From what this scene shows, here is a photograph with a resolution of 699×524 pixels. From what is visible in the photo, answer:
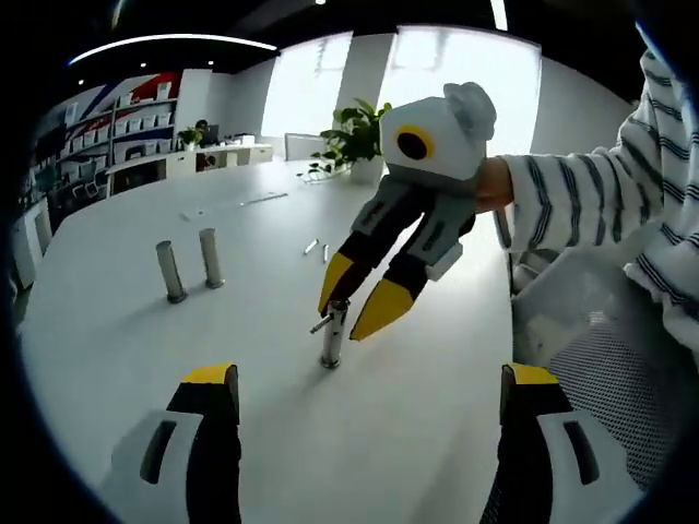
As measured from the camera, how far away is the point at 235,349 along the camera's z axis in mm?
166

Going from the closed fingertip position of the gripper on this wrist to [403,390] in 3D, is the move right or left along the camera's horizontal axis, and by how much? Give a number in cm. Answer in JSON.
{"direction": "right", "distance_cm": 2.7}

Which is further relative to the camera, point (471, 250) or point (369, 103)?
point (369, 103)

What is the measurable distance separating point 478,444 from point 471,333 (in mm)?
138

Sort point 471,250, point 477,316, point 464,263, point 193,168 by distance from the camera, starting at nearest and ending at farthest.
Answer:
point 477,316
point 464,263
point 471,250
point 193,168

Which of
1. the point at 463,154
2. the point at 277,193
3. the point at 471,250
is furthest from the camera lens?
the point at 277,193

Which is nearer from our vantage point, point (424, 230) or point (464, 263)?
point (424, 230)

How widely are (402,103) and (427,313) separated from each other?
274.0cm

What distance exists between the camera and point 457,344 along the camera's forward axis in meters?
0.225

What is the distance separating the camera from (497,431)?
0.136m

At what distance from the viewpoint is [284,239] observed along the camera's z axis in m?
0.352

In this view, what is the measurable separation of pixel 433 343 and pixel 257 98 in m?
5.057

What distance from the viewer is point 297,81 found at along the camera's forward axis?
2771 mm

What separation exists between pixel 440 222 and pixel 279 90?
14.739ft

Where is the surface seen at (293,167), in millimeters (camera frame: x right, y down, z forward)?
(-351, -484, 1009)

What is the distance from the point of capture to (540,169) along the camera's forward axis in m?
0.164

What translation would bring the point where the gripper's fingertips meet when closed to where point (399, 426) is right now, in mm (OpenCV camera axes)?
(21, 58, 25)

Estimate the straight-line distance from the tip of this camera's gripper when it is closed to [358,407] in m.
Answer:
0.057

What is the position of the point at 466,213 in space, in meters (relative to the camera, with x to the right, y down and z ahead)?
(0.073, -0.039, 0.153)

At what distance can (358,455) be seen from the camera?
0.380ft

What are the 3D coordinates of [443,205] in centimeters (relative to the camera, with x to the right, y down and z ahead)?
(5.8, -4.6, 16.2)

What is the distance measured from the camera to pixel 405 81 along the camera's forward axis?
2019mm

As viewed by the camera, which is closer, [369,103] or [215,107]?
[369,103]

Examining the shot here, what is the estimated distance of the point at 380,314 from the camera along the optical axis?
0.483ft

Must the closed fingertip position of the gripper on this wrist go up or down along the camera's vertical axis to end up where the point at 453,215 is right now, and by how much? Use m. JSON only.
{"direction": "up", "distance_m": 0.096}

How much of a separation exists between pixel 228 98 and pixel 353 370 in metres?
6.156

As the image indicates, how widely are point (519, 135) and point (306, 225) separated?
2.420 metres
